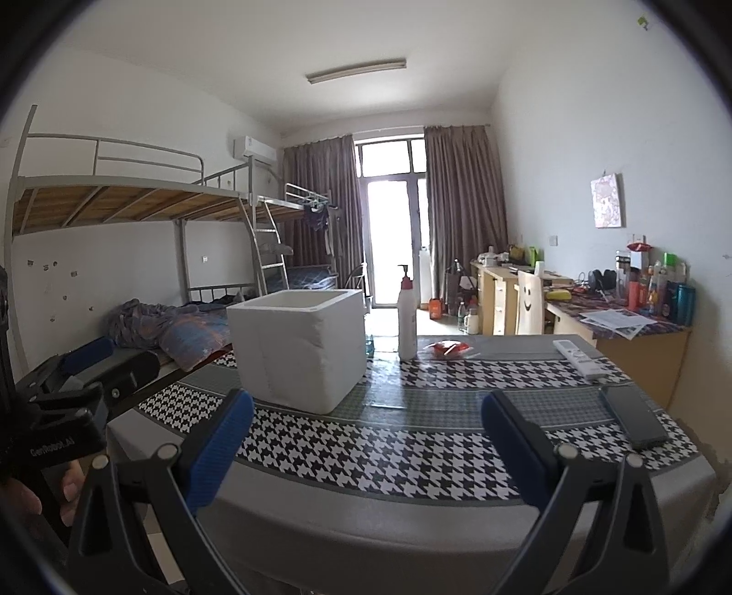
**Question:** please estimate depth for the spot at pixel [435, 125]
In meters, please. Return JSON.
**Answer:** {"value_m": 3.413}

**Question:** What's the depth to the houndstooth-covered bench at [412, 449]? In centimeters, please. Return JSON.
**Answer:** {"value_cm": 31.3}

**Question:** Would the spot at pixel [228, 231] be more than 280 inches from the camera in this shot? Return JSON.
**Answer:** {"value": false}

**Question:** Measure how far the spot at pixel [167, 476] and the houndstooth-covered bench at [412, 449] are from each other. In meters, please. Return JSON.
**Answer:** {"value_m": 0.308}

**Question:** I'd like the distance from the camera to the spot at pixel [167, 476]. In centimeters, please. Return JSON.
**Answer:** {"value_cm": 5.3}

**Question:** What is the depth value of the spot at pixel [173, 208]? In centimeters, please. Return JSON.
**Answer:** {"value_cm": 180.9}

